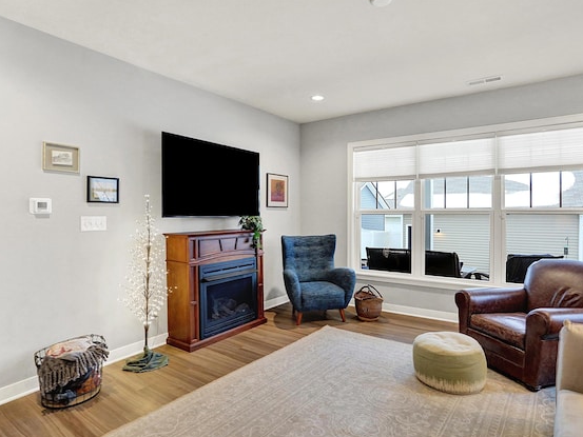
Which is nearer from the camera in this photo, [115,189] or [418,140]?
[115,189]

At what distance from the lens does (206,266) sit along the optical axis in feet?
11.6

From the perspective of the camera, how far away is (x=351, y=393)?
2522mm

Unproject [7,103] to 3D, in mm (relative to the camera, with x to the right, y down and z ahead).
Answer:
(-2031, -822, 2503)

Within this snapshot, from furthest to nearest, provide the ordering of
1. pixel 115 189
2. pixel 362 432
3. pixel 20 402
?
pixel 115 189, pixel 20 402, pixel 362 432

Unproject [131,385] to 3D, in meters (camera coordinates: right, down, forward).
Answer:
(-1.24, 1.30, 2.68)

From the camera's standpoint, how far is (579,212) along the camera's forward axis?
11.7ft

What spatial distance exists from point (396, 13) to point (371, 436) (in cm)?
277

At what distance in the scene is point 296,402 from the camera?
2.40 m

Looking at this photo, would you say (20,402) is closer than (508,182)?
Yes

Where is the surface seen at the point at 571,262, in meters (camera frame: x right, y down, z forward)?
(2.51, 0.40, 3.08)

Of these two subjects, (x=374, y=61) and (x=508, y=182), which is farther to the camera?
(x=508, y=182)

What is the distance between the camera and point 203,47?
2.96 m

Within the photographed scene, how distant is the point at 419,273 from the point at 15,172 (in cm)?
429

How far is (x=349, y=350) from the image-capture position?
331 cm

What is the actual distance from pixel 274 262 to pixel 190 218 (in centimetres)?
157

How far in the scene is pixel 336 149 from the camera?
16.8ft

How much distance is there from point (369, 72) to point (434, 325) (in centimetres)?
292

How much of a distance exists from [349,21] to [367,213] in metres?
2.83

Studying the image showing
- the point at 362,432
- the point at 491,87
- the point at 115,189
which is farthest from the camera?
the point at 491,87

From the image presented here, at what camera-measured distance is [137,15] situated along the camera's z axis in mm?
2469

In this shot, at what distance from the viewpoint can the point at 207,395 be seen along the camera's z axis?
2491mm

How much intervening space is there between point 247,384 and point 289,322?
5.21ft
